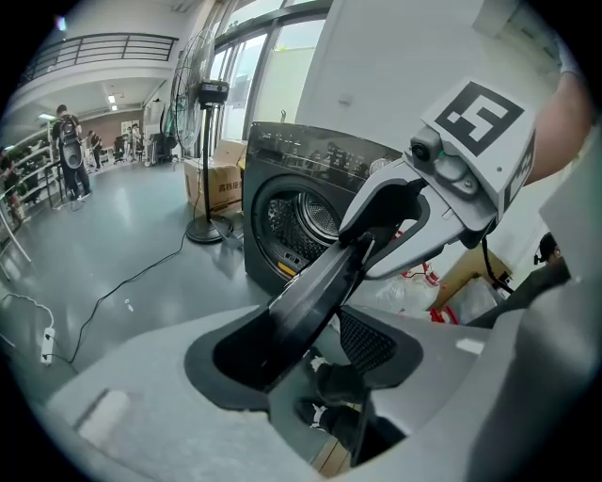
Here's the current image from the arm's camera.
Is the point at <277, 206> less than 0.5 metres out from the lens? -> No.
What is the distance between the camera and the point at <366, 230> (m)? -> Approximately 0.163 metres.
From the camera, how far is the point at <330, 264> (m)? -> Approximately 0.119 metres.
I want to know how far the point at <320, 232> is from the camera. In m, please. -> Approximately 0.693 metres.
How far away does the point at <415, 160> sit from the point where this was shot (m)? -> Approximately 0.101 metres.
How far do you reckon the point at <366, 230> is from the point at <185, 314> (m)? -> Approximately 0.880 metres.
